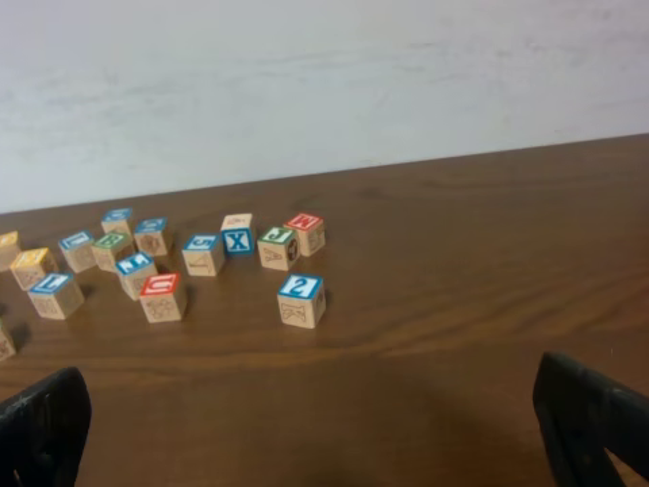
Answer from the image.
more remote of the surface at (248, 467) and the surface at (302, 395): surface at (302, 395)
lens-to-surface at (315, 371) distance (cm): 32
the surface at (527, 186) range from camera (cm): 53
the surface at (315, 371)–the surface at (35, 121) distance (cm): 50
